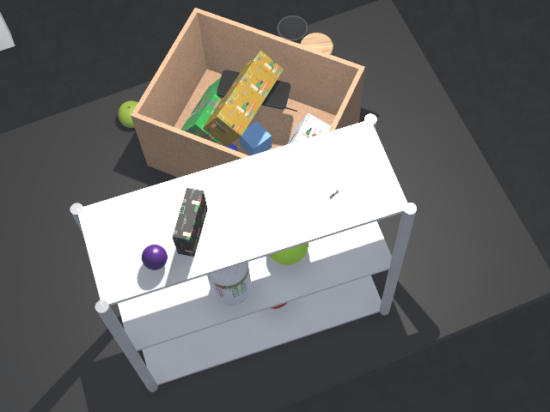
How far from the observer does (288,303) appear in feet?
6.14

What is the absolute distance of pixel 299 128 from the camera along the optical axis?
195.9 centimetres

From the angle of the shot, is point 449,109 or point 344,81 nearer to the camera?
point 344,81

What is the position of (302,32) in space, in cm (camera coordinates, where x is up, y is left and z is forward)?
(41.1, -6.4, 210.1)

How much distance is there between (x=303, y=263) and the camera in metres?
1.65

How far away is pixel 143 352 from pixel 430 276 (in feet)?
2.05

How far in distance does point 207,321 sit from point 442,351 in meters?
1.14

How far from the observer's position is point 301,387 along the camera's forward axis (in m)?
1.80

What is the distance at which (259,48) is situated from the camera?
1.96 m

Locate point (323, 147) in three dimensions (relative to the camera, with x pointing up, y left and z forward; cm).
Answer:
(9.7, -8.0, 146.6)

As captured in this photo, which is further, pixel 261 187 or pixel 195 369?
pixel 195 369

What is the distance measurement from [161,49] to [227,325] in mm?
1444

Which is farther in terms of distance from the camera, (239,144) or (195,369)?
(239,144)

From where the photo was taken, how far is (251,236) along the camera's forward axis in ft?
4.60

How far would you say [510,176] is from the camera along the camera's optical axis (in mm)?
2785

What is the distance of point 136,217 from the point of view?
142.1 centimetres

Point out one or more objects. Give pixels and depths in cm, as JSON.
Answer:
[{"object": "ball", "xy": [154, 257], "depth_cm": 134.9}, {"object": "cube", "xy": [255, 139], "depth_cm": 199.2}]

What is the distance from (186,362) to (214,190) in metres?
0.53
